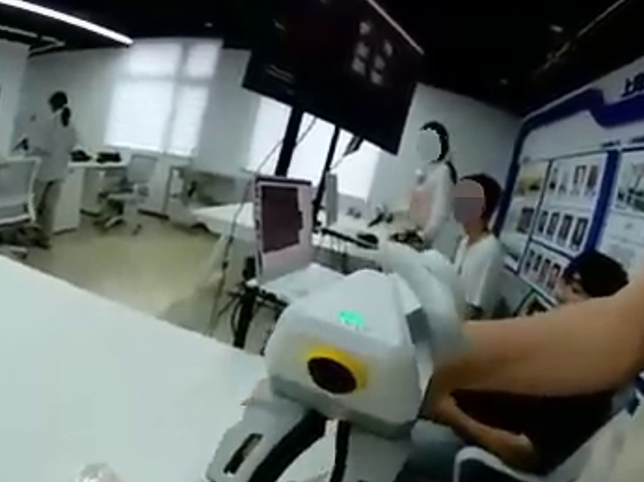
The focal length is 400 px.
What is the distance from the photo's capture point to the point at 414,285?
0.173 metres

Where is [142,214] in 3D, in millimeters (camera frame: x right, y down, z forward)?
(-2342, -412, 4832)

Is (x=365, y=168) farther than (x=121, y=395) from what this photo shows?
Yes

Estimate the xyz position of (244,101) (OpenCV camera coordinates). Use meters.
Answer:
(-0.942, -1.828, 4.808)

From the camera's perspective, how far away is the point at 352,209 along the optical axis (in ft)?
15.598

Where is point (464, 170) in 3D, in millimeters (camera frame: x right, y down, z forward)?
(1690, -886, 4454)

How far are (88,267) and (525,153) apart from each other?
14.597 ft

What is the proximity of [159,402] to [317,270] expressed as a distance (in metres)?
0.643

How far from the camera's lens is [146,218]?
16.067 feet

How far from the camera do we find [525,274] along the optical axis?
301.6 centimetres

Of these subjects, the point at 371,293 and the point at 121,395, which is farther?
the point at 121,395

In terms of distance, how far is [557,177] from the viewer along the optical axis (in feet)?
9.214

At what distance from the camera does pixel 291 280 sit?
0.956 meters

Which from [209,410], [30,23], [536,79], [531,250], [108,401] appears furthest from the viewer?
[30,23]

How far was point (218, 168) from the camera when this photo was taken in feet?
16.076

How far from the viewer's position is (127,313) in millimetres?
787

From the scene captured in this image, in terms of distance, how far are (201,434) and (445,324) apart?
1.532 ft

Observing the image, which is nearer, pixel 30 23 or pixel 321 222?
pixel 321 222

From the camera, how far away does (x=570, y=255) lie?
7.441ft

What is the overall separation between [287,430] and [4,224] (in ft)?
10.540

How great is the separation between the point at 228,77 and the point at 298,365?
5279 millimetres

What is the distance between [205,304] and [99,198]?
238.3 cm

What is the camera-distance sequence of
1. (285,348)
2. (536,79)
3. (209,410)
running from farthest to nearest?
(536,79) > (209,410) > (285,348)
